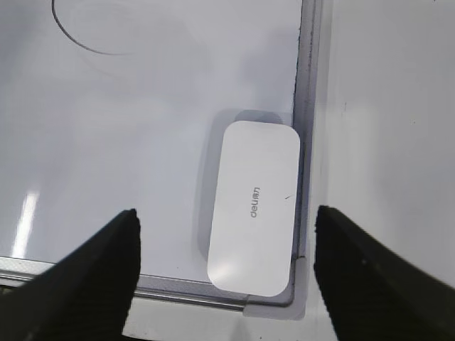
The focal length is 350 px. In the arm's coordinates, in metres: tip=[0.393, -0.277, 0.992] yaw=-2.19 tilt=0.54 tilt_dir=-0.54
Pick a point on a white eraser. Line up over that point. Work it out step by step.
White eraser: at (254, 206)
Where the gripper would land: (230, 212)
Offset right in the image ~ 0.017 m
Offset up in the image ~ 0.005 m
Image right, in the arm's axes = (cos(yaw), sin(yaw)) = (cos(-2.19), sin(-2.19)) = (-0.580, -0.814)
Image up, in the arm's axes = (-sin(yaw), cos(yaw)) = (0.814, -0.580)
Move = offset right * image right + offset up * image up = 0.017 * (-0.580, -0.814) + 0.005 * (0.814, -0.580) = (-0.006, -0.017) m
Goal = tip + move = (0.393, -0.277) + (-0.006, -0.017) = (0.387, -0.294) m
Distance to move = sqrt((-0.006)**2 + (-0.017)**2) = 0.018 m
Already lined up (within 0.02 m)? 0.018 < 0.02, so yes
